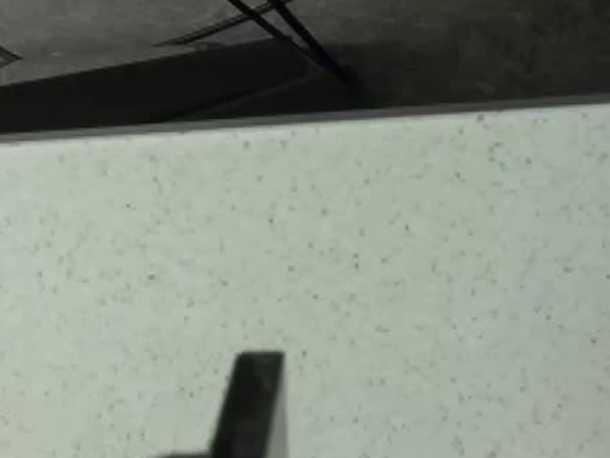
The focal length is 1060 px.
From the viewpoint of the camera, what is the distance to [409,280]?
33.7 cm

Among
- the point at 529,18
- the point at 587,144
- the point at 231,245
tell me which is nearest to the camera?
the point at 587,144

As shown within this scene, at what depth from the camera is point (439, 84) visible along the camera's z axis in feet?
3.992

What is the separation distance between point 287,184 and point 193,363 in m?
0.073

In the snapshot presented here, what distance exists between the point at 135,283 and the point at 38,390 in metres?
0.060

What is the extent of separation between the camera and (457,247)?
1.083ft

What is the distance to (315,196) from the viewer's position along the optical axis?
341 mm

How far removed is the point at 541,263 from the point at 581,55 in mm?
894

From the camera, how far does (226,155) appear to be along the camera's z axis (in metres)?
0.348

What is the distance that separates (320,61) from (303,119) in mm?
865

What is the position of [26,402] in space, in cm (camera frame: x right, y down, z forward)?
(-10.1, 6.3, 39.3)

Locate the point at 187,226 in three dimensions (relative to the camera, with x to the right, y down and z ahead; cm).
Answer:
(-3.9, -0.1, 35.7)

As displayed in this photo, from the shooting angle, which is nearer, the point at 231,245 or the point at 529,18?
the point at 231,245

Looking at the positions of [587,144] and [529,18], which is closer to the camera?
[587,144]

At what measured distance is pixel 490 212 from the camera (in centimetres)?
32.4

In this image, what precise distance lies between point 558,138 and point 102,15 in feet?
3.520

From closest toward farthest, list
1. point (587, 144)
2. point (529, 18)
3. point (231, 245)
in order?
point (587, 144) < point (231, 245) < point (529, 18)

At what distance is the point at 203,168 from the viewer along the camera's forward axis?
35.1 cm

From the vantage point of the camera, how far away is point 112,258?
369mm

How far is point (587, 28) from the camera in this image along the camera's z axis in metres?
1.154

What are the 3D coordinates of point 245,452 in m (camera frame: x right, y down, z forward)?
(-0.007, 0.027, 0.126)

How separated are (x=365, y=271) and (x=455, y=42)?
0.901 m
